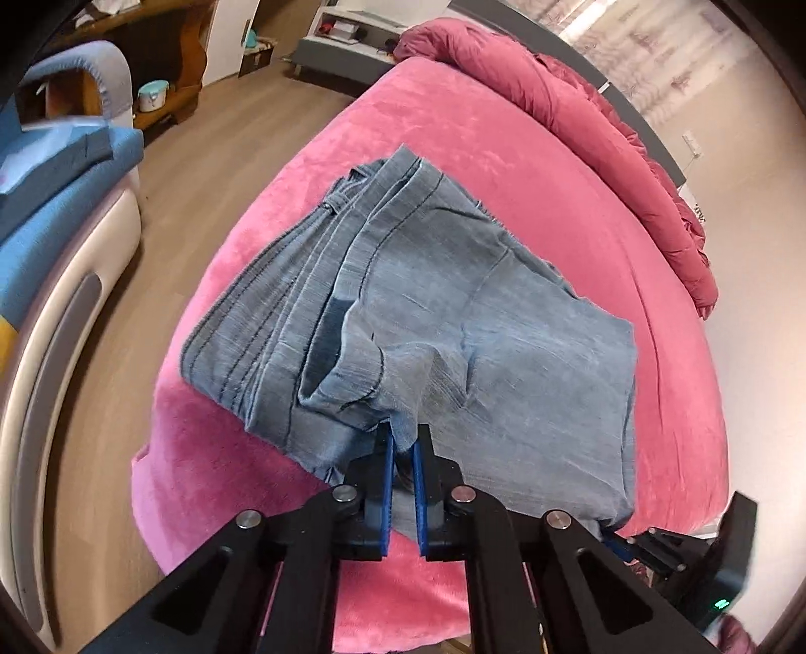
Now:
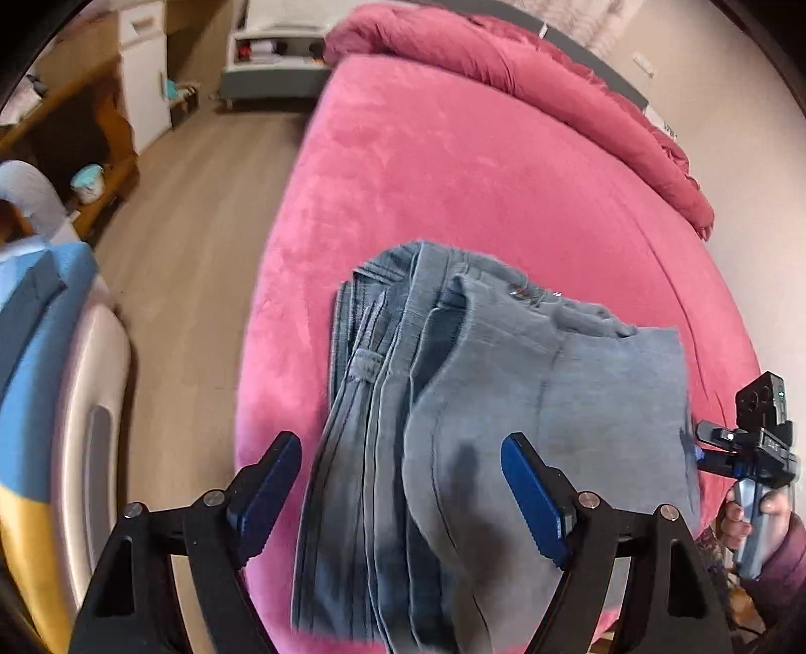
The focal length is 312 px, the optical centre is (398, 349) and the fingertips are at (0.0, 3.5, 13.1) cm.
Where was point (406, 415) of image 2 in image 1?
[354, 238]
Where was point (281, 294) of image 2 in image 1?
[292, 179]
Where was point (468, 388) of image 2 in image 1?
[406, 236]
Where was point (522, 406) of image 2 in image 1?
[454, 285]
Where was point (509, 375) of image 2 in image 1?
[446, 250]
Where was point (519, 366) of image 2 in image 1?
[458, 248]
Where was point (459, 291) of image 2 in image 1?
[417, 166]
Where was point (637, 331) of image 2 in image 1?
[589, 303]
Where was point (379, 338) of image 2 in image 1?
[353, 193]
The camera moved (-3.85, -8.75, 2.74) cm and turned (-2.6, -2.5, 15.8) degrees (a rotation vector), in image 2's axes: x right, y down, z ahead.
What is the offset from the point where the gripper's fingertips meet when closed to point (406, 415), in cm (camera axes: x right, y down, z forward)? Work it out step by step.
In image 1: (354, 238)
Lens distortion: small
Corrected for the turn = (354, 238) rotated by (2.6, 2.5, -15.8) degrees = (336, 237)
Shift in y = 237 - 415 = -178 px
Pixels from centre = 237 - 349 = -112 px
Depth = (focal length × move down - pixels from centre × move ahead) / shift = (312 × (-8.75) - (-112) × 2.74) / (-178) = (-2730 - (-306.88)) / (-178) = -2423.12 / (-178) = 13.6 cm
Right of the camera = (x - centre x) × depth / focal length = (406 - 398) × 13.6 / 312 = 0.3 cm
Down from the camera = (y - centre y) × depth / focal length = (415 - 349) × 13.6 / 312 = 2.9 cm
From the fingertips = (right, down, depth) - fingertips = (0.3, 2.9, 13.6) - (0.0, 3.5, 13.1) = (0.3, -0.6, 0.5) cm
Between the fingers? maybe
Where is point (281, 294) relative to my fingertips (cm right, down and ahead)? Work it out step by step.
In image 1: (292, 179)
Lens distortion: too large to triangulate
Depth ≈ 19.2 cm
Right of the camera ≈ -7.7 cm
Down from the camera ≈ -3.6 cm
From the fingertips = (right, down, depth) - fingertips = (-7.7, -3.6, 19.2) - (0.0, 3.5, 13.1) = (-7.7, -7.1, 6.1) cm
Between the fingers? no
